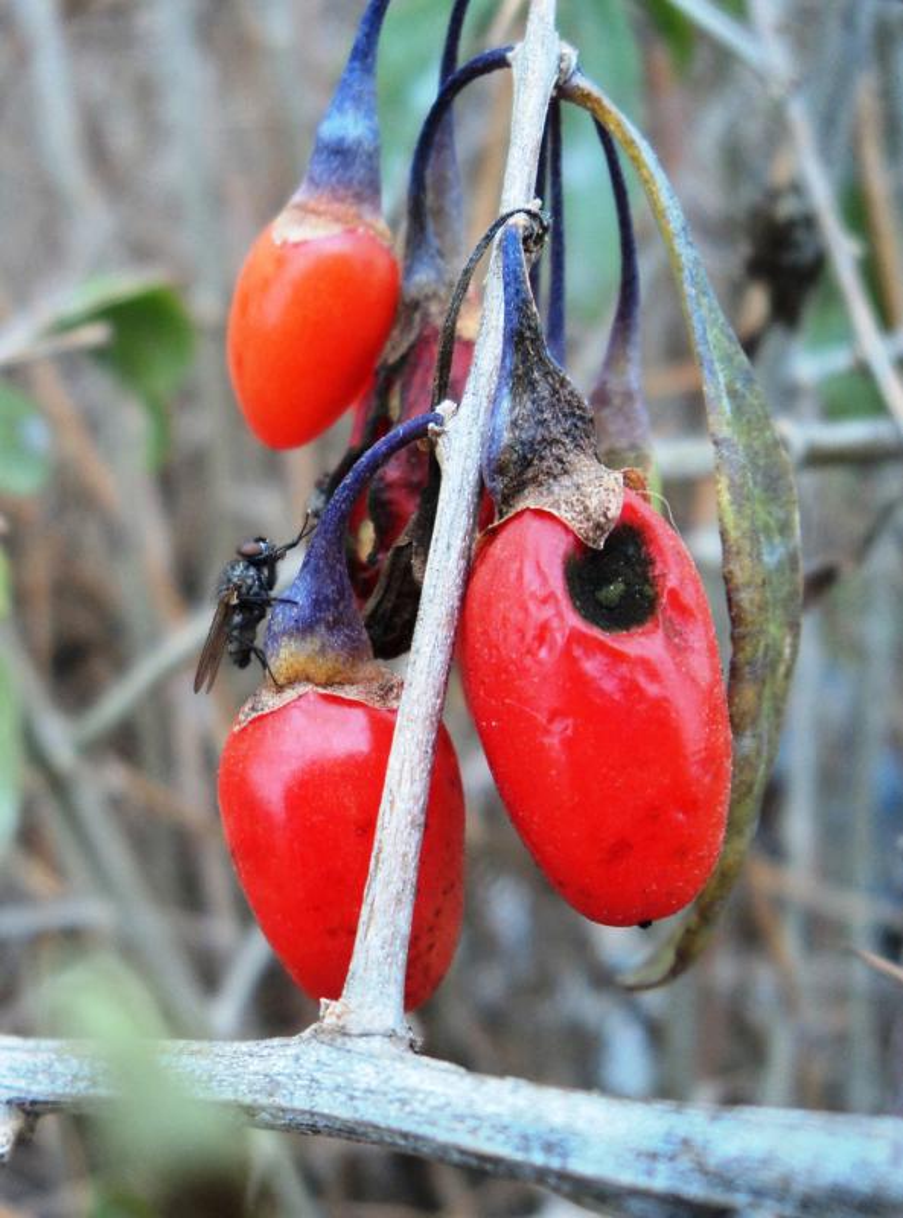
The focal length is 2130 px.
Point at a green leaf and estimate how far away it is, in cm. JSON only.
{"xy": [746, 538], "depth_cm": 7.8}
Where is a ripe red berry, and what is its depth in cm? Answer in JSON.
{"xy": [334, 769], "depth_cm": 7.7}
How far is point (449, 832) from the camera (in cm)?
7.8
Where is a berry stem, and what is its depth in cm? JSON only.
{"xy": [623, 346], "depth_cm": 8.7}
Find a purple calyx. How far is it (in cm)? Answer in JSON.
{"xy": [529, 392], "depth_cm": 7.6}
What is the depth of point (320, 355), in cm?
8.7
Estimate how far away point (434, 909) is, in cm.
7.8
